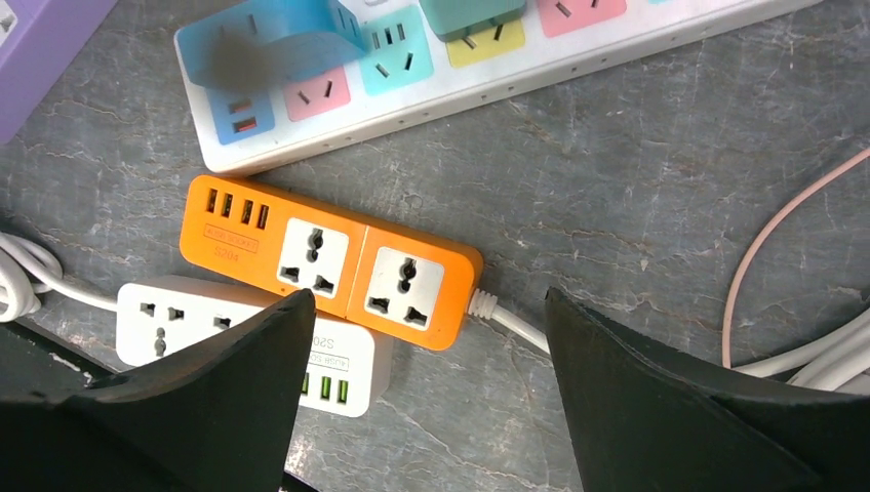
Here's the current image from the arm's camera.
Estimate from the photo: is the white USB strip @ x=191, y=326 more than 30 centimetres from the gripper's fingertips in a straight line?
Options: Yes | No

No

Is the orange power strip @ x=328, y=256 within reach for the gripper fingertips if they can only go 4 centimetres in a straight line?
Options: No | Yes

No

